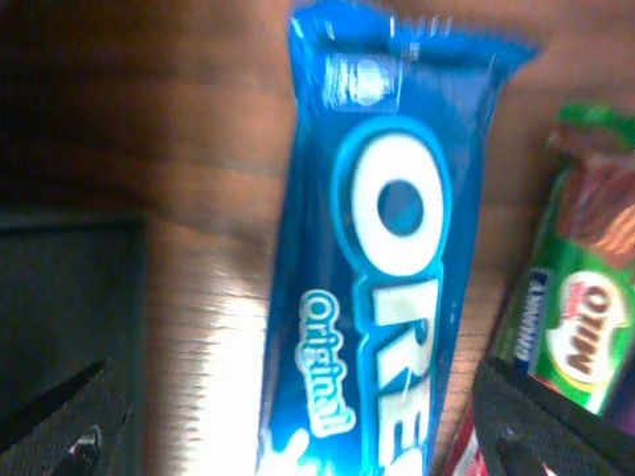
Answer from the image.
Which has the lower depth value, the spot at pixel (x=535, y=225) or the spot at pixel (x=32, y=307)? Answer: The spot at pixel (x=32, y=307)
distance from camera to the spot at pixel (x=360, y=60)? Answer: Roughly 0.094 m
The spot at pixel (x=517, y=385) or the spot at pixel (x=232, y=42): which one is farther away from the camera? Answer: The spot at pixel (x=232, y=42)
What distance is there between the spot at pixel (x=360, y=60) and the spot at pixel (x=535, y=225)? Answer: Roughly 0.071 m
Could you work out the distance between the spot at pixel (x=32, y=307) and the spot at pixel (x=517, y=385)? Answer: Roughly 0.098 m
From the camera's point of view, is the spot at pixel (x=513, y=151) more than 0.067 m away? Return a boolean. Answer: True
